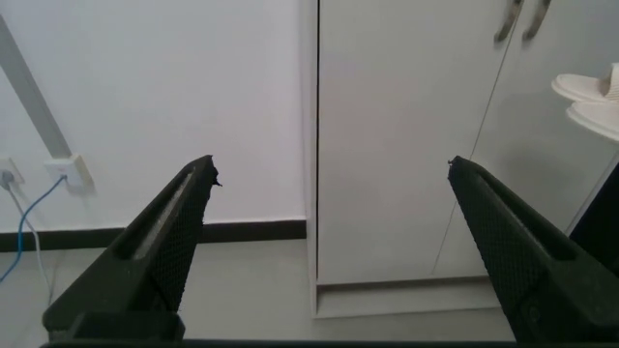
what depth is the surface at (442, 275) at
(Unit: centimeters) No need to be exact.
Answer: ~68 centimeters
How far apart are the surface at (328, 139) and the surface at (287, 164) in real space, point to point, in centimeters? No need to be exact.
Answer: ~34 centimeters
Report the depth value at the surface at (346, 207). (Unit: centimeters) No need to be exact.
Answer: ~54 centimeters
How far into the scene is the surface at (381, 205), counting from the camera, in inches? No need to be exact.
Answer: ~21 inches
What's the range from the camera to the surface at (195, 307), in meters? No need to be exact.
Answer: ~0.76 meters
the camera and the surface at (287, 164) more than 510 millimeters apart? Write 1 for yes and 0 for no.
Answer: 1
